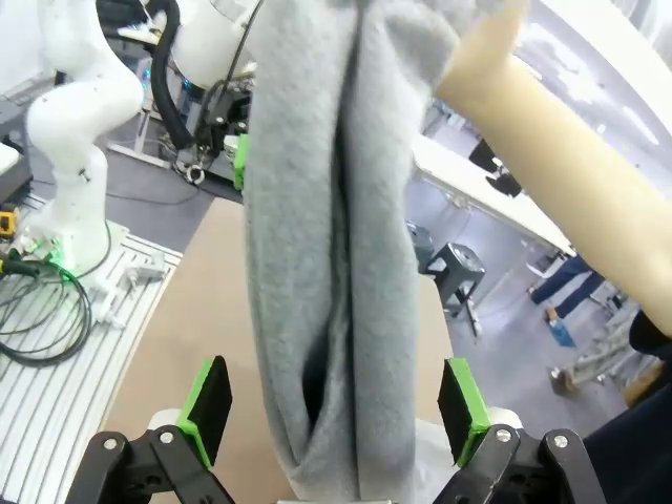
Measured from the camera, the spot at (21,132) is 1.5 m away.
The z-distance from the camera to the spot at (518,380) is 2.3 m.
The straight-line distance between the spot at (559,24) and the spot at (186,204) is 4.3 m.
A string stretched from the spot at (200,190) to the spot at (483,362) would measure 2.1 m.
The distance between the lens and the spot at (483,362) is 2.3 m.
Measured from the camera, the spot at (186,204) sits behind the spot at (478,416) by 2.1 m.
